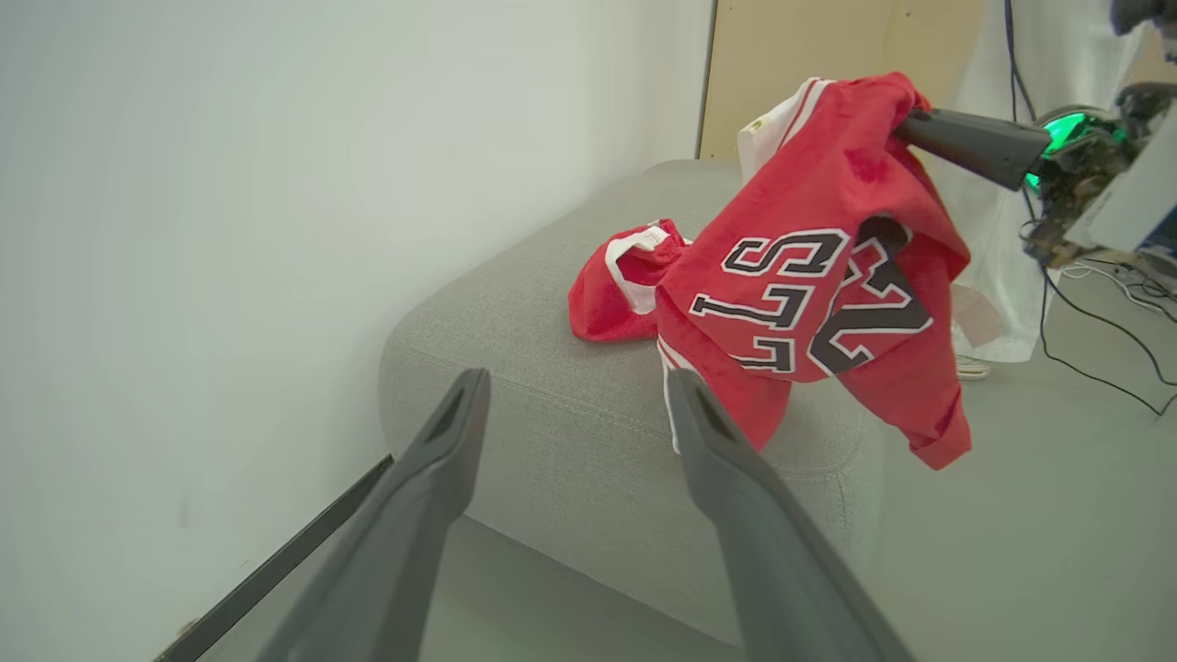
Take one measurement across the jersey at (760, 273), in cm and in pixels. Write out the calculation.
Physical span ≈ 28.2 cm
Edge pixels: (580, 276), (960, 270)
Apparent span = √((960 − 580)² + (276 − 270)²) = 380 px
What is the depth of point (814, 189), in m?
0.212
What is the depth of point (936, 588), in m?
0.565
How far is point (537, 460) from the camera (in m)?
0.428
